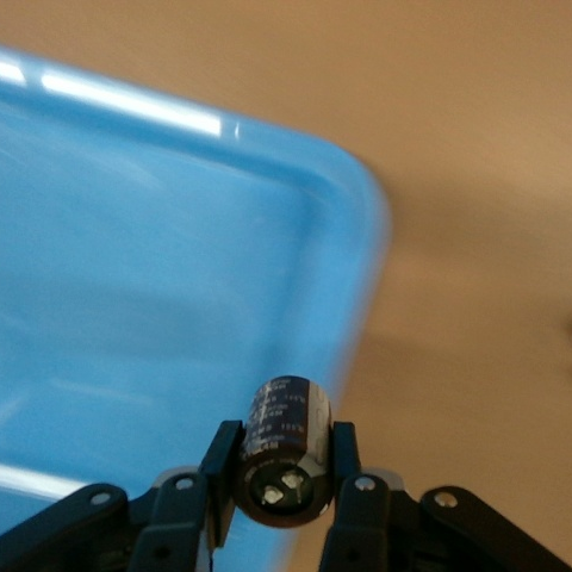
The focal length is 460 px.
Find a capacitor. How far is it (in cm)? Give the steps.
Position in the image: (288, 427)
Opposite edges: (282, 377), (282, 527)
Size in the image = 527 - 377 = 150 px
True size ≈ 5.0 cm
Depth = focal length · true size / size in the image = 460 · 5.0 / 150 = 15.3 cm
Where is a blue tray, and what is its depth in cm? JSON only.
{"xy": [110, 299], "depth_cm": 24.2}
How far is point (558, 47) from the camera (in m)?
0.21
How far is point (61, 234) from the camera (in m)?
0.23
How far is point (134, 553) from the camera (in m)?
0.09
